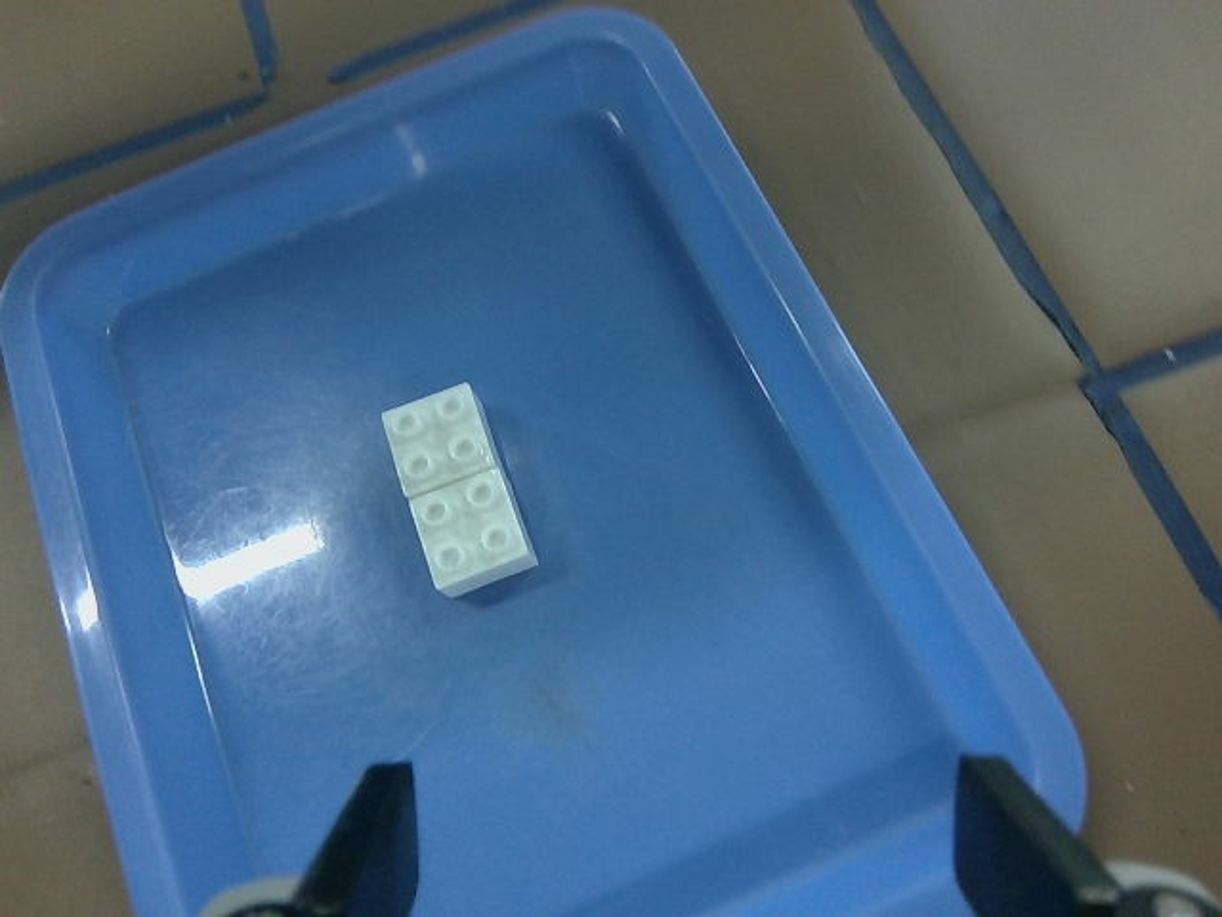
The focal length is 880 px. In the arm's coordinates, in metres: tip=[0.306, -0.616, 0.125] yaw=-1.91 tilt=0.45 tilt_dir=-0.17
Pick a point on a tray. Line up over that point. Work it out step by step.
Tray: at (715, 711)
Spot straight below the gripper: (690, 781)
Gap right in the picture ~ 0.008 m
Gap up in the picture ~ 0.021 m
Picture right, in the arm's axes = (cos(yaw), sin(yaw)) = (cos(-1.91), sin(-1.91)) = (-0.333, -0.943)
Picture up, in the arm's axes = (-sin(yaw), cos(yaw)) = (0.943, -0.333)
Move = gap right * picture right + gap up * picture up = 0.008 * (-0.333, -0.943) + 0.021 * (0.943, -0.333) = (0.017, -0.015) m
Goal = tip + move = (0.306, -0.616) + (0.017, -0.015) = (0.323, -0.631) m
Distance to move = sqrt(0.017**2 + (-0.015)**2) = 0.023 m
Lined up to begin with (within 0.02 m)? 0.023 >= 0.02, so no
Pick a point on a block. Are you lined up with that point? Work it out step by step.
Block: at (468, 524)
Spot straight below the gripper: (690, 781)
Gap right in the picture ~ -0.067 m
Gap up in the picture ~ 0.079 m
Picture right, in the arm's axes = (cos(yaw), sin(yaw)) = (cos(-1.91), sin(-1.91)) = (-0.333, -0.943)
Picture up, in the arm's axes = (-sin(yaw), cos(yaw)) = (0.943, -0.333)
Move = gap right * picture right + gap up * picture up = -0.067 * (-0.333, -0.943) + 0.079 * (0.943, -0.333) = (0.097, 0.037) m
Goal = tip + move = (0.306, -0.616) + (0.097, 0.037) = (0.403, -0.579) m
Distance to move = sqrt(0.097**2 + 0.037**2) = 0.104 m
Lined up (within 0.02 m)? 0.104 >= 0.02, so no
